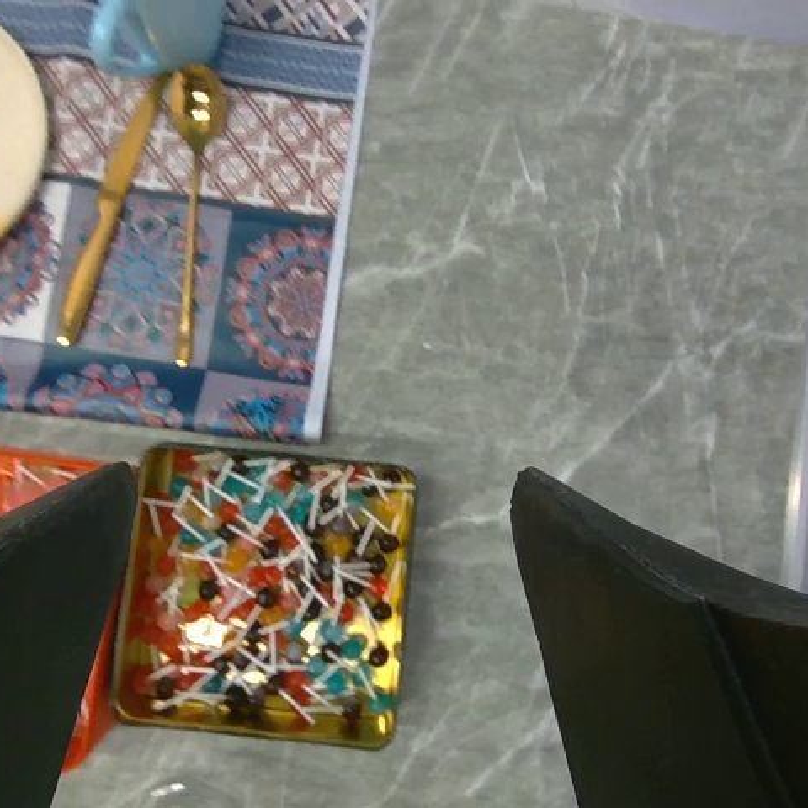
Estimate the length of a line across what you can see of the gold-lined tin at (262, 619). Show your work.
True span ≈ 18.2 cm
Opposite edges: (250, 734), (280, 452)
Span in the image = √((280 − 250)² + (734 − 452)²) = 284 px
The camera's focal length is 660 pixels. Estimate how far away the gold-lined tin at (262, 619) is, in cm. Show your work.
Distance from the camera = focal length × true span / span in the image = 660 × 18.2 / 284 = 42.3 cm
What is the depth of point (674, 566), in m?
0.088
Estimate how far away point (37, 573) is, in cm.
10.6
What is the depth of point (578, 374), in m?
0.462
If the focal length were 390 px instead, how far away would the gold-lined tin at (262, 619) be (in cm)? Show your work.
Distance from the camera = focal length × true span / span in the image = 390 × 18.2 / 284 = 25.0 cm
